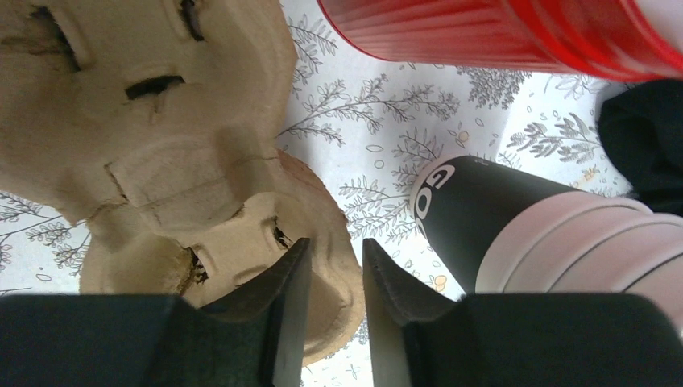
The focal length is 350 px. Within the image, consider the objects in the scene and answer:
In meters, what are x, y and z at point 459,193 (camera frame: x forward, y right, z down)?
(0.189, 0.064, -0.002)

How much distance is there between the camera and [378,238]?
24.7cm

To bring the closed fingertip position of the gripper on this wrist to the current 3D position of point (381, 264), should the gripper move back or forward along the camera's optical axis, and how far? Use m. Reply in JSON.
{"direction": "back", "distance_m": 0.041}

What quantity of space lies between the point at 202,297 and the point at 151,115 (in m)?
0.094

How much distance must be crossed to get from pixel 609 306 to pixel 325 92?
18.2 centimetres

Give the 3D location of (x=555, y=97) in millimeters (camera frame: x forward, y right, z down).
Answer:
(243, 150, -70)

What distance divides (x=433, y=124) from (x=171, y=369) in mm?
215

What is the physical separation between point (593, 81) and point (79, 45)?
0.303 meters

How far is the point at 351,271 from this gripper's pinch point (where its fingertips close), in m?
0.019

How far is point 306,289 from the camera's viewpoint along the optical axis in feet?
0.421

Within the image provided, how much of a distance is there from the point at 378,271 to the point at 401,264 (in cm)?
16.8

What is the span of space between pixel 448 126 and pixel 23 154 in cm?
21.0

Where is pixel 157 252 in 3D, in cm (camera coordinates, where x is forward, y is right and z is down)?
(15.3, -8.3, 2.5)

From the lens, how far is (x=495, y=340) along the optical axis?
0.103ft

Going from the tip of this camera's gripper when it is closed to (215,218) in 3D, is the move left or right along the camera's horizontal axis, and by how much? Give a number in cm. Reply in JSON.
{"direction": "left", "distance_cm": 4.5}

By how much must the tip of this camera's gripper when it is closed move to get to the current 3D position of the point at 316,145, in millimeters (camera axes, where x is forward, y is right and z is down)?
(58, -14, -50)

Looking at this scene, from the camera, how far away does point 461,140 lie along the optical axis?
0.235m

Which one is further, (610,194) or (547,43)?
(610,194)

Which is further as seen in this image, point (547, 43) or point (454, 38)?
point (454, 38)

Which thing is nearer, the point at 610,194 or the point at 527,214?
the point at 527,214

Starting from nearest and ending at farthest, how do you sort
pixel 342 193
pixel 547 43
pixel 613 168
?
1. pixel 547 43
2. pixel 342 193
3. pixel 613 168

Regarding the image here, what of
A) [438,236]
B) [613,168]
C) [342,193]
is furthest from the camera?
[613,168]

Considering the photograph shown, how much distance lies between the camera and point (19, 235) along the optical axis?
0.593ft

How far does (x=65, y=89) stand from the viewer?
0.122 m

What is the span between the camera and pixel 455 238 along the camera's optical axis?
180 mm

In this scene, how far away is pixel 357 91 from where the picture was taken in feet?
0.662

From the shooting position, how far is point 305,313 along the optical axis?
0.122 metres
